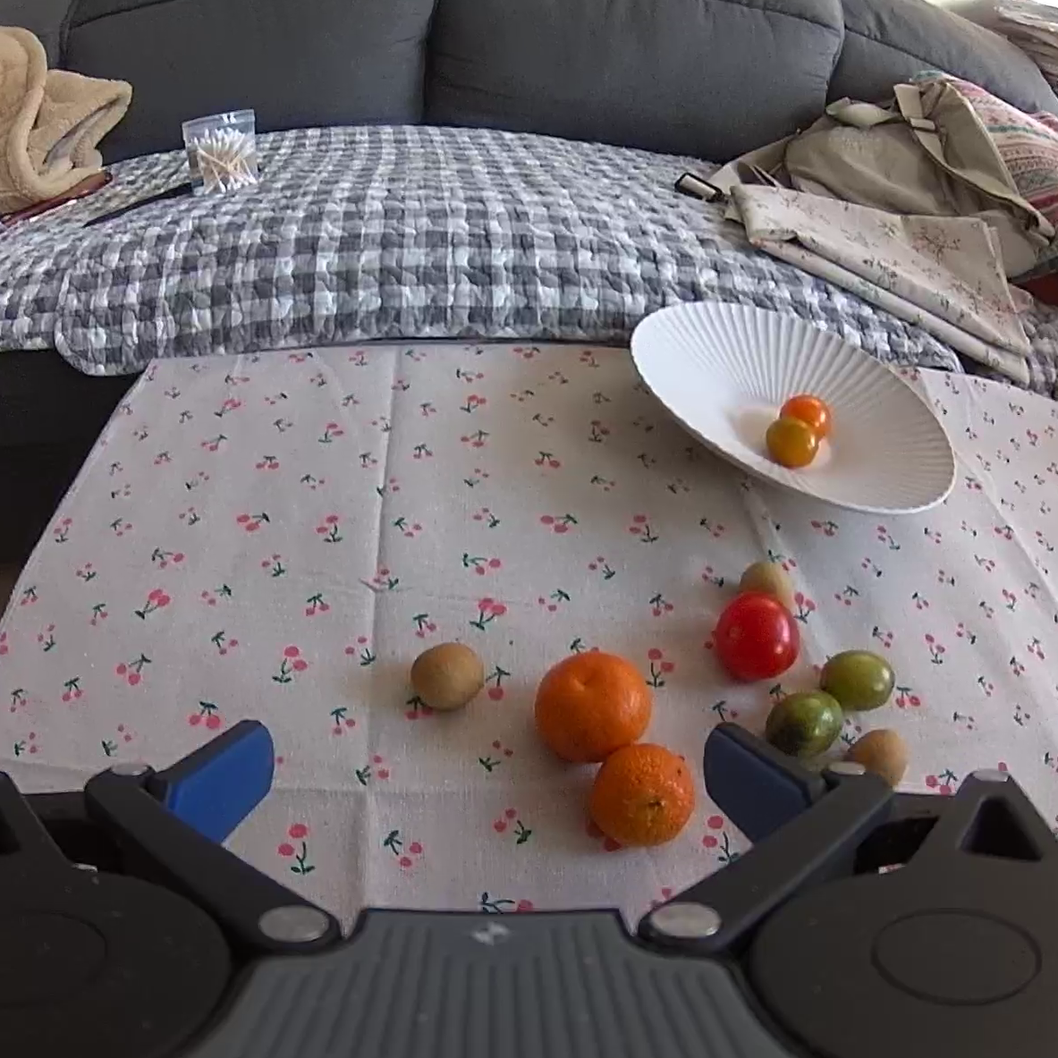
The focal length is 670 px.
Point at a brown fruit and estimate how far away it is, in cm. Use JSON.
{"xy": [446, 675], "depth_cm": 24.9}
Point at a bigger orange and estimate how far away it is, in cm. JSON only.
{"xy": [591, 704], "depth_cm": 22.8}
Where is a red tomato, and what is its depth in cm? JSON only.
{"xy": [756, 634], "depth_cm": 25.8}
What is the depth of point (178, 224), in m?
0.448
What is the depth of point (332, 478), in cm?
34.6
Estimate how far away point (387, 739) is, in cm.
24.8
